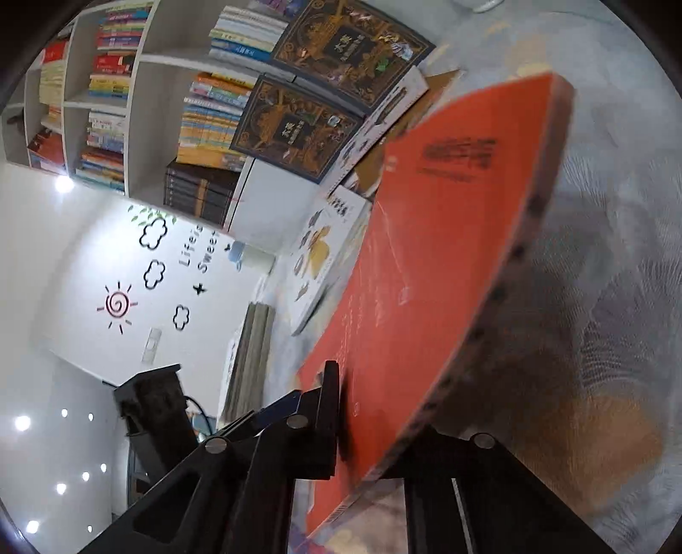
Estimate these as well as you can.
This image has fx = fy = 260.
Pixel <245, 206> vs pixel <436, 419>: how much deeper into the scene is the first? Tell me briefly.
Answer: by 56.5 cm
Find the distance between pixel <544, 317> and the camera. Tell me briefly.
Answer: About 7.5 cm.
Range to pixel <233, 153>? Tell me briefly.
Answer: The depth is 57.3 cm.
